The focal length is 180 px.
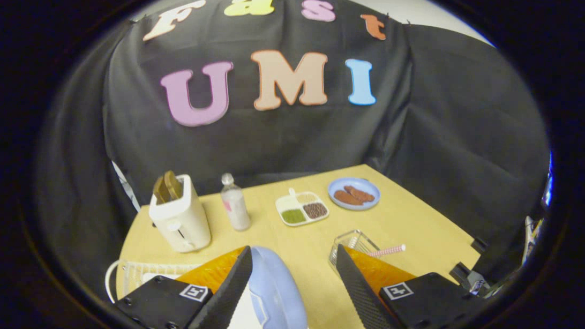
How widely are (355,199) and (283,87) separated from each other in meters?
0.611

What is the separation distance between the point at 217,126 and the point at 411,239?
86.0 centimetres

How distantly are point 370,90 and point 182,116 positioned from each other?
959 mm

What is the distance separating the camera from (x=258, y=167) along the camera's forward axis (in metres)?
0.852

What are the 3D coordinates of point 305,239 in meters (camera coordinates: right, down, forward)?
(0.034, 0.237, 0.445)

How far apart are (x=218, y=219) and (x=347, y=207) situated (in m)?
0.444

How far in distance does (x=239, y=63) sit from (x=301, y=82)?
0.293 metres

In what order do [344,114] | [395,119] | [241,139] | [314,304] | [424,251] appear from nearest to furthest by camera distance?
[314,304]
[424,251]
[241,139]
[344,114]
[395,119]

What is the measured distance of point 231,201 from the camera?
0.426 m

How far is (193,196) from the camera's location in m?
0.430

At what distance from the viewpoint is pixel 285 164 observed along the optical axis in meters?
0.891

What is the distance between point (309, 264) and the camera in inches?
14.17

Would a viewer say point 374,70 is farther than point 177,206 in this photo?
Yes

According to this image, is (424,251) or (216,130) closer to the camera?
(424,251)

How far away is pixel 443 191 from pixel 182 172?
149.9cm

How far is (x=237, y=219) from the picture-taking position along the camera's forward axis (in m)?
0.452

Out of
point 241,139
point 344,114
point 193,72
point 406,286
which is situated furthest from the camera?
point 344,114

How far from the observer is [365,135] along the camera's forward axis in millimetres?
926

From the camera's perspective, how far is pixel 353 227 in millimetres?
481

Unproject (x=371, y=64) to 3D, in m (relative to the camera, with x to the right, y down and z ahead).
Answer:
(0.436, -0.671, 0.769)

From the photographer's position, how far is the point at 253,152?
2.643 feet

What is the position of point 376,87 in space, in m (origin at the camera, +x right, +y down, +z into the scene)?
(0.480, -0.532, 0.844)
